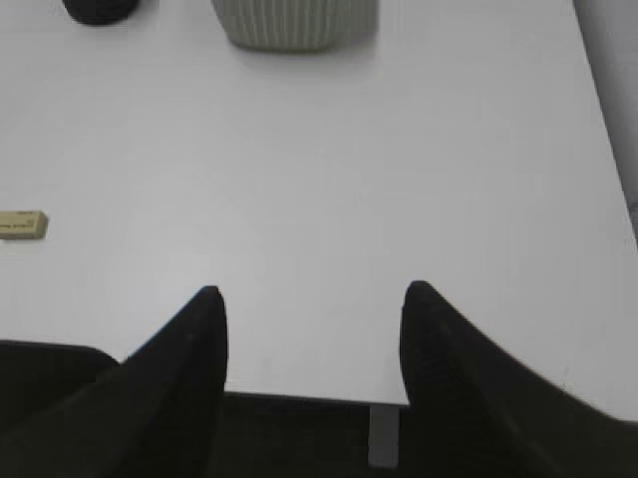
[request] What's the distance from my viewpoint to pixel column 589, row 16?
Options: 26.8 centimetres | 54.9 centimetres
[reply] 54.9 centimetres
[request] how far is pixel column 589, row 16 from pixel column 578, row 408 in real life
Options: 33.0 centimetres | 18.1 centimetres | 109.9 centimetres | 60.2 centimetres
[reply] 60.2 centimetres
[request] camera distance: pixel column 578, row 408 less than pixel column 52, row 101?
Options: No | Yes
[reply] Yes
